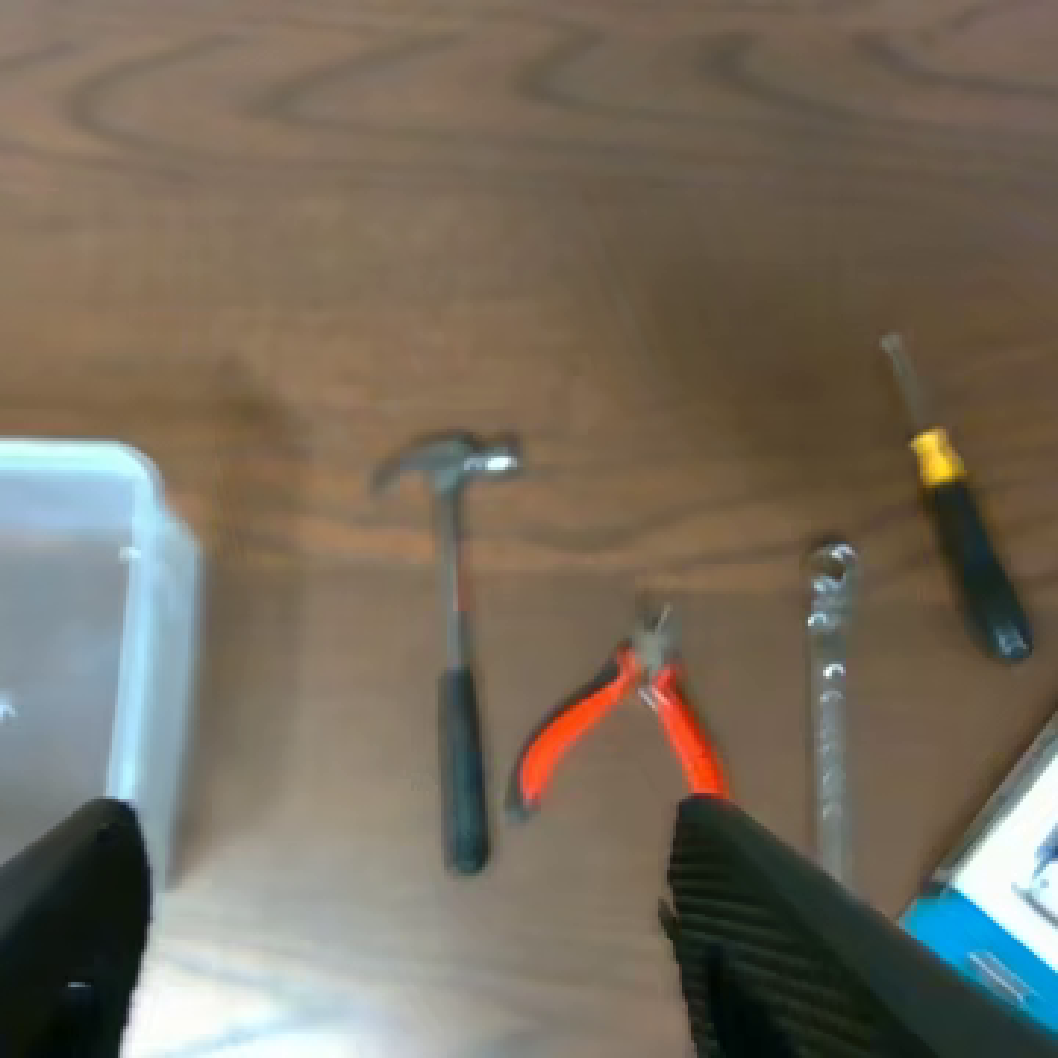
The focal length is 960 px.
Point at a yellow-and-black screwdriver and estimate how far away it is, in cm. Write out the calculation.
Pixel: (991, 603)
Opposite edges: (882, 341), (1013, 659)
Size in pixels = √((1013 − 882)² + (659 − 341)²) = 344 px
Real size ≈ 14.8 cm
Distance = focal length × real size / size in pixels = 960 × 14.8 / 344 = 41.3 cm
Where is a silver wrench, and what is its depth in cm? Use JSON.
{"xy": [833, 556], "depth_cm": 40.7}
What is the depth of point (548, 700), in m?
0.406
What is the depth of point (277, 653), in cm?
42.4
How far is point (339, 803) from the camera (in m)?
0.405
